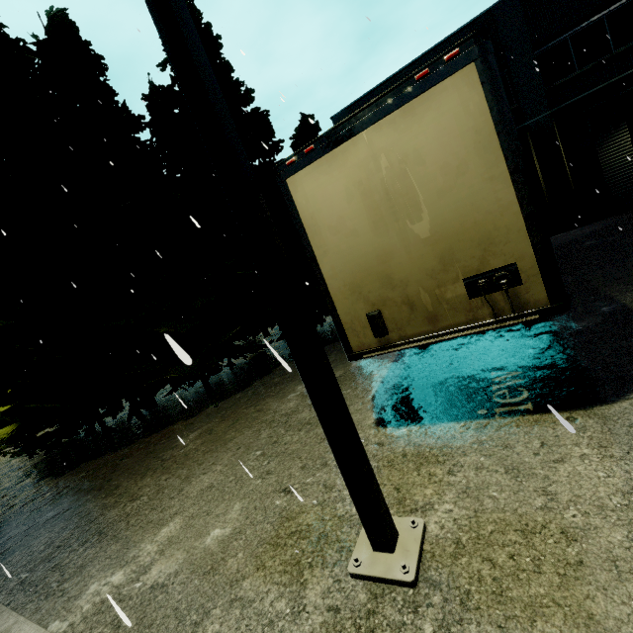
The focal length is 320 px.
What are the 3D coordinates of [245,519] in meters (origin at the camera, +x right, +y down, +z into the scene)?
(-0.80, 2.29, 3.56)

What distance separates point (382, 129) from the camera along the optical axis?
316 cm

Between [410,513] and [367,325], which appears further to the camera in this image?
[367,325]

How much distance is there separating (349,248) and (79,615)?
465cm

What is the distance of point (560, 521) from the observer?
2219 millimetres

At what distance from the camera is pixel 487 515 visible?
2.47 m

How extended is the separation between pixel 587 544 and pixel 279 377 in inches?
300

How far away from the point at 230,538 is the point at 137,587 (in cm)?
98

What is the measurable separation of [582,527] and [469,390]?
232cm

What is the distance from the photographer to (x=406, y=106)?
3.01 m

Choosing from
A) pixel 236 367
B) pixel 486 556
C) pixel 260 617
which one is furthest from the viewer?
pixel 236 367

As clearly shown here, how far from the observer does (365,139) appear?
325 centimetres

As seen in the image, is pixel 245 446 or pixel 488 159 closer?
pixel 488 159

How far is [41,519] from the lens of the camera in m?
5.80

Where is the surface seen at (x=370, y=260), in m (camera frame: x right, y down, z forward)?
(0.61, -0.63, 3.57)

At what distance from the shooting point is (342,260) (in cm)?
372

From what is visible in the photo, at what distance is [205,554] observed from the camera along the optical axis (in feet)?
10.7

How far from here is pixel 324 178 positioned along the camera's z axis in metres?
3.54

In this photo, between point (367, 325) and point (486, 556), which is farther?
point (367, 325)

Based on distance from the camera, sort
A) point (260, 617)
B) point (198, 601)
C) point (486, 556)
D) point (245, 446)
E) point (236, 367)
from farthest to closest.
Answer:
point (236, 367) → point (245, 446) → point (198, 601) → point (260, 617) → point (486, 556)

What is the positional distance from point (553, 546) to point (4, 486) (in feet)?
43.6

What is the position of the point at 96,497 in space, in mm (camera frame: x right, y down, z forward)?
(-4055, 3326, 5832)

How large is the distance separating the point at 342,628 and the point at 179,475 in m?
4.15
